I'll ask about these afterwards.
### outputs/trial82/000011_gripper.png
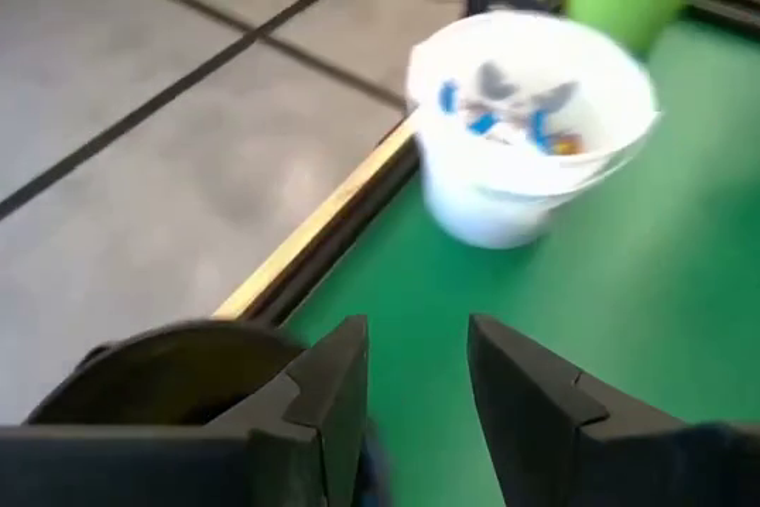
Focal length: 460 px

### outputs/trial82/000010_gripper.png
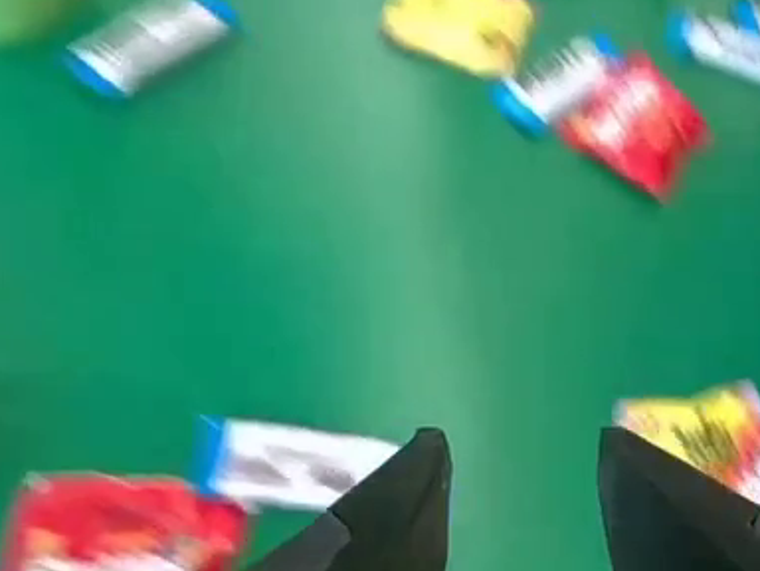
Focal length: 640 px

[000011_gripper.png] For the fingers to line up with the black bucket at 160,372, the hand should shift 11.5cm to the left.
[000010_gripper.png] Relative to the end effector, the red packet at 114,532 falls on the left.
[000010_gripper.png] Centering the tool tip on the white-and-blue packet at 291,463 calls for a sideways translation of 8.5cm to the left.
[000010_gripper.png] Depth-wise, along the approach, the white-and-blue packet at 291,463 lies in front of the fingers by 13.3cm.
